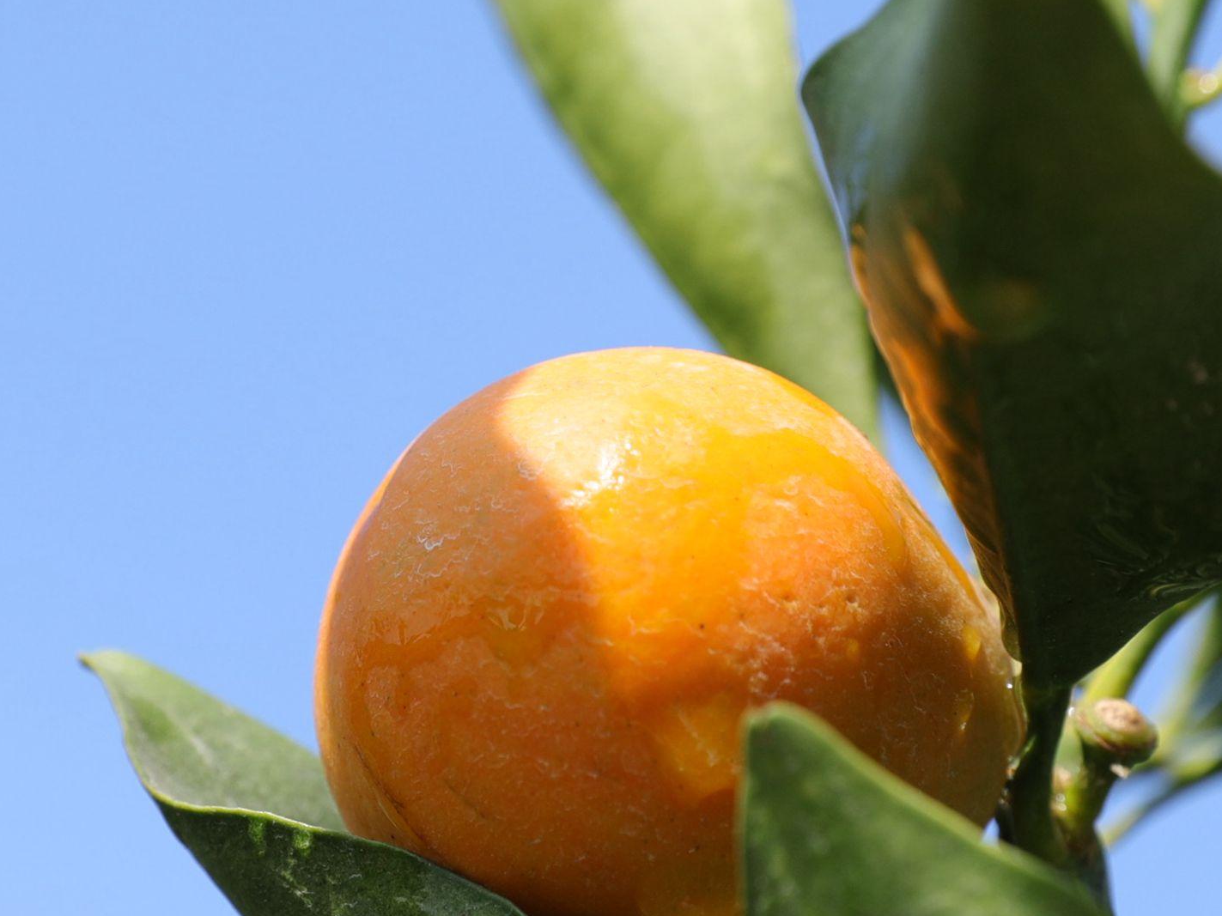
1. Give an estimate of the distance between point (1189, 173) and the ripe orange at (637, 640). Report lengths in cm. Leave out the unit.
3.9
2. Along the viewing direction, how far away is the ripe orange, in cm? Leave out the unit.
13.7
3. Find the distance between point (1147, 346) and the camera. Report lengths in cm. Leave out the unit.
12.2
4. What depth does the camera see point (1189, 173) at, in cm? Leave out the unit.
11.5
